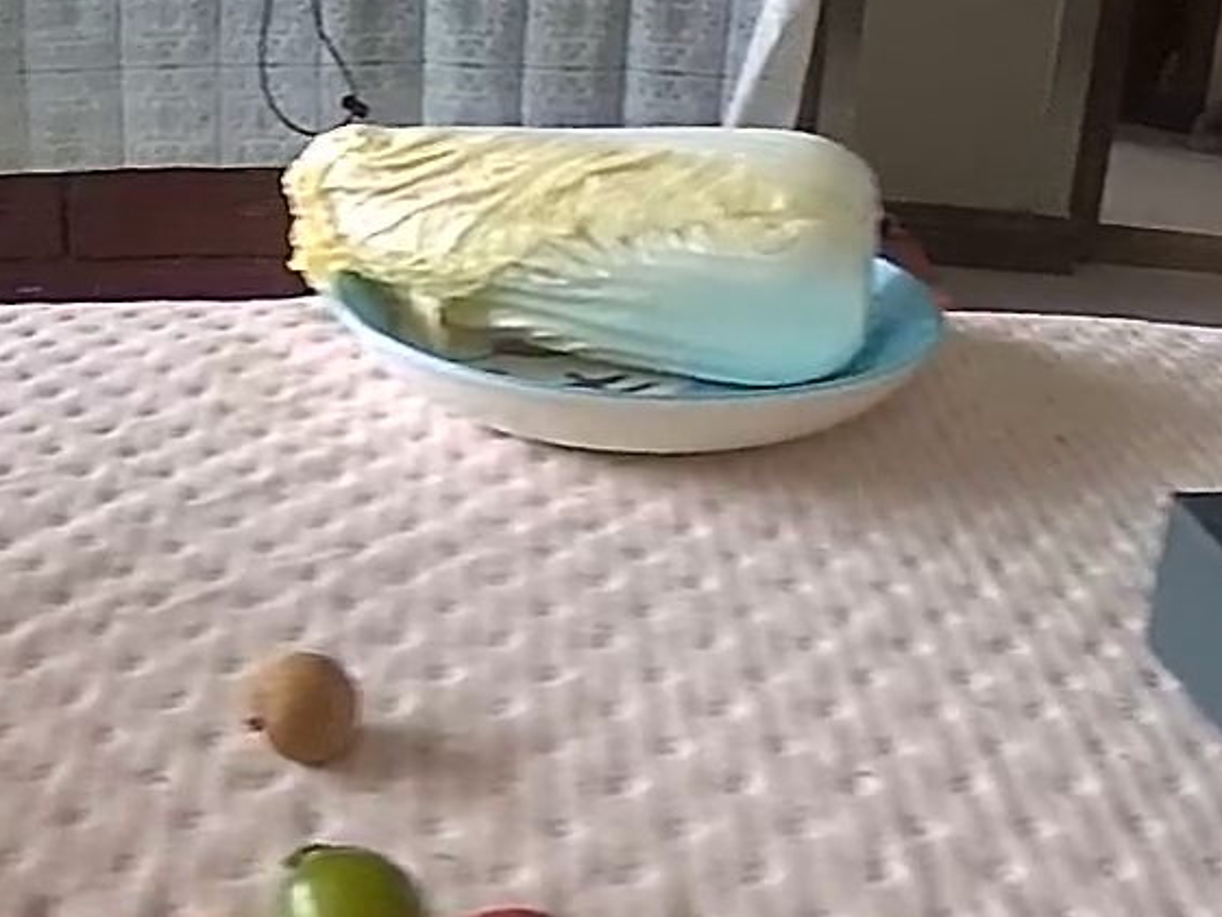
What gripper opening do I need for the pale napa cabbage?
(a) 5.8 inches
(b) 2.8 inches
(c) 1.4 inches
(b)
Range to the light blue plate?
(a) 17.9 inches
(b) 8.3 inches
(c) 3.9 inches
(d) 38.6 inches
(a)
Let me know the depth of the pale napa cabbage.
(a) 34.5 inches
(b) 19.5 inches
(b)
